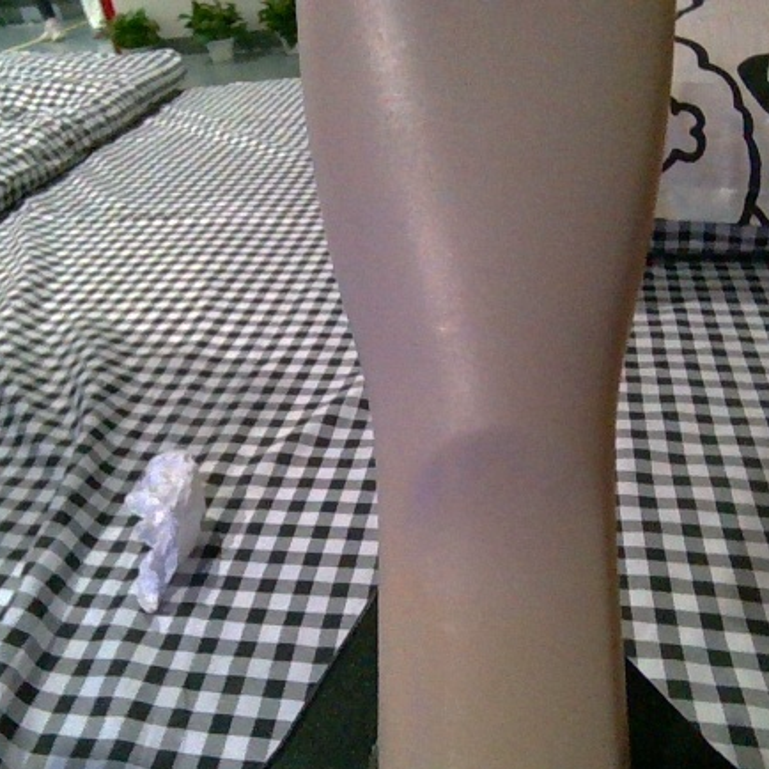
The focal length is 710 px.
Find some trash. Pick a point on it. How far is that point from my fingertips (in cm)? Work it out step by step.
Where the fingertips would meet: pixel (459, 591), depth ≈ 10.0 cm
Trash: pixel (165, 500), depth ≈ 41.2 cm
Ahead = object depth - fingertip depth = 41.2 - 10.0 = 31.2 cm
Right of the fingertips ≈ -14.7 cm
Down from the fingertips ≈ 1.7 cm
Distance = √(ahead² + right² + down²) = √(31.2² + (-14.7)² + 1.7²) = 34.5 cm
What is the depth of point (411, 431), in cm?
7.1
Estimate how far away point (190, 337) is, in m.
0.652
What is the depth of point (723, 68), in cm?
58.7
